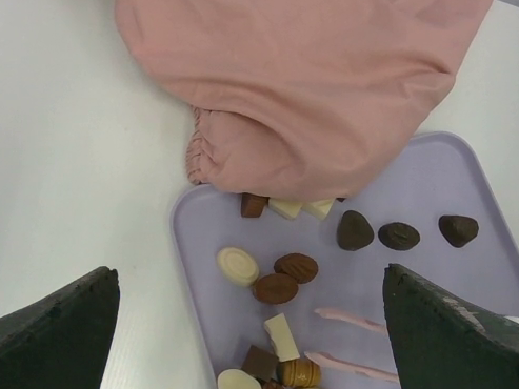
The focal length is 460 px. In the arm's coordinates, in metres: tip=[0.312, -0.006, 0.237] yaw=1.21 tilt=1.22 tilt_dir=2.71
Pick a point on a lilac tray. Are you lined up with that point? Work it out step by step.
Lilac tray: pixel (430, 186)
Spot straight below the gripper: (201, 332)
Offset right in the image ≈ 0.216 m
Offset up in the image ≈ 0.137 m
Image right, in the arm's axes = (cos(yaw), sin(yaw)) = (cos(1.21), sin(1.21)) = (0.353, 0.936)
Image up, in the arm's axes = (-sin(yaw), cos(yaw)) = (-0.936, 0.353)
Move = offset right * image right + offset up * image up = 0.216 * (0.353, 0.936) + 0.137 * (-0.936, 0.353) = (-0.052, 0.251) m
New position = tip + move = (0.312, -0.006) + (-0.052, 0.251) = (0.260, 0.245) m
Length of the move = sqrt((-0.052)^2 + 0.251^2) = 0.256 m
Lined up (within 0.02 m)? 0.256 >= 0.02, so no
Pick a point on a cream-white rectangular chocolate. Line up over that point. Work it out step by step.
Cream-white rectangular chocolate: pixel (277, 330)
Spot straight below the gripper: (201, 332)
Offset right in the image ≈ 0.059 m
Offset up in the image ≈ 0.001 m
Image right, in the arm's axes = (cos(yaw), sin(yaw)) = (cos(1.21), sin(1.21)) = (0.353, 0.936)
Image up, in the arm's axes = (-sin(yaw), cos(yaw)) = (-0.936, 0.353)
Move = offset right * image right + offset up * image up = 0.059 * (0.353, 0.936) + 0.001 * (-0.936, 0.353) = (0.020, 0.056) m
New position = tip + move = (0.312, -0.006) + (0.020, 0.056) = (0.332, 0.050) m
Length of the move = sqrt(0.020^2 + 0.056^2) = 0.059 m
Lined up before moving (within 0.02 m)? 0.059 >= 0.02, so no
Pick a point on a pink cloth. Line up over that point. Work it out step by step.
Pink cloth: pixel (308, 52)
Spot straight below the gripper: (201, 332)
Offset right in the image ≈ 0.086 m
Offset up in the image ≈ 0.241 m
Image right, in the arm's axes = (cos(yaw), sin(yaw)) = (cos(1.21), sin(1.21)) = (0.353, 0.936)
Image up, in the arm's axes = (-sin(yaw), cos(yaw)) = (-0.936, 0.353)
Move = offset right * image right + offset up * image up = 0.086 * (0.353, 0.936) + 0.241 * (-0.936, 0.353) = (-0.195, 0.166) m
New position = tip + move = (0.312, -0.006) + (-0.195, 0.166) = (0.117, 0.160) m
Length of the move = sqrt((-0.195)^2 + 0.166^2) = 0.256 m
Lined up before moving (within 0.02 m)? 0.256 >= 0.02, so no
